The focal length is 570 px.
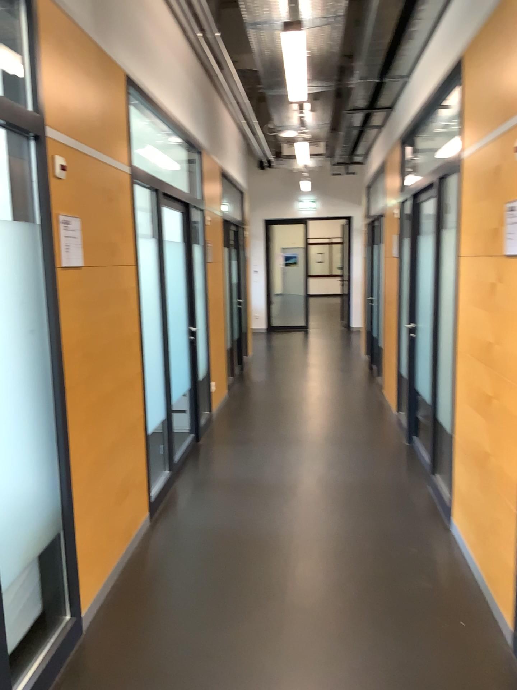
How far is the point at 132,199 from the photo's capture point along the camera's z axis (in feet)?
10.6

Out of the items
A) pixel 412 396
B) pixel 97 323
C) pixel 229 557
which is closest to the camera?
pixel 97 323

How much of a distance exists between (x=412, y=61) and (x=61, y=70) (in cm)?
283

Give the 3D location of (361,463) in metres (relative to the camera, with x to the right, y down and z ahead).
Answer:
(0.79, 0.96, 4.36)

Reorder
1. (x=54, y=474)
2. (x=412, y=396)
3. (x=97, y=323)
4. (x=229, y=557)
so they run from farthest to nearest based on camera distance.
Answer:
(x=412, y=396) > (x=229, y=557) > (x=97, y=323) > (x=54, y=474)

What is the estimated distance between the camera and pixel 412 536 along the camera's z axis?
3.22m

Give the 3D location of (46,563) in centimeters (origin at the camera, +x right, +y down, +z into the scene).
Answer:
(-89, 95, 241)

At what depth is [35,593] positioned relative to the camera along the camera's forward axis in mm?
2170

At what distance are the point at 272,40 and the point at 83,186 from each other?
105 inches

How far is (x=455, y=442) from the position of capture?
3125mm

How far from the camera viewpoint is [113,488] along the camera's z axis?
2891 mm

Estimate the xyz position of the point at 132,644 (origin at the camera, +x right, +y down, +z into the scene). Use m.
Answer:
(-0.52, 1.28, 2.39)

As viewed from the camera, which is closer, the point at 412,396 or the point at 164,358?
the point at 164,358

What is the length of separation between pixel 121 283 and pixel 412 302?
2.71 meters

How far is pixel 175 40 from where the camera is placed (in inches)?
163

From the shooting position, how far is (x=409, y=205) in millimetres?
4930

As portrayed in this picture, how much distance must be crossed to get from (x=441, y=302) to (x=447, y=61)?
1506 millimetres

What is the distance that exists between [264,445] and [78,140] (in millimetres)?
3094

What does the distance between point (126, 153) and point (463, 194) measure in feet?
5.90

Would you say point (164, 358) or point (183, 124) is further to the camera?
point (183, 124)

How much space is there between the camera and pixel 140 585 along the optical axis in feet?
9.25

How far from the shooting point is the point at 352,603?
8.58ft

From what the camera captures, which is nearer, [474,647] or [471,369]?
[474,647]
